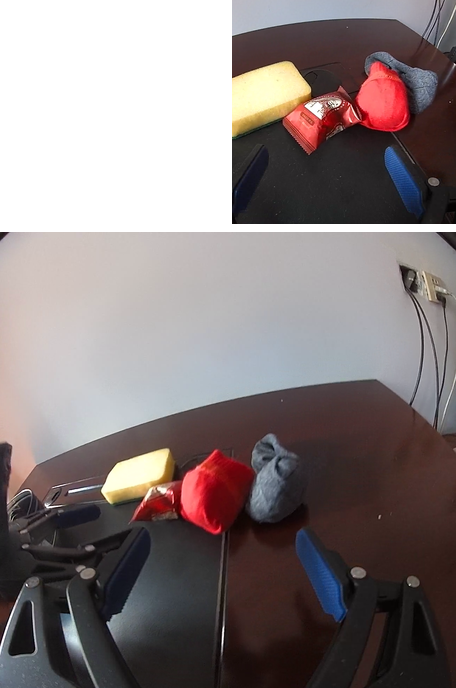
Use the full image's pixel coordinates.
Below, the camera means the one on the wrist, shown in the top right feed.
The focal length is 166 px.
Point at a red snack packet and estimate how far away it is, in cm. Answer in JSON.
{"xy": [324, 120], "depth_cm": 14.8}
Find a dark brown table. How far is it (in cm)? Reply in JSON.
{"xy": [378, 37], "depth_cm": 35.3}
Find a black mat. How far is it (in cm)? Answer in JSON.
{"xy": [324, 185], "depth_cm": 13.6}
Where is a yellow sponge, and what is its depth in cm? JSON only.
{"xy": [262, 96], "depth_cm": 15.9}
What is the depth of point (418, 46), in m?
0.37
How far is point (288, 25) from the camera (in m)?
0.34
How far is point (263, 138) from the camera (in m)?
0.16
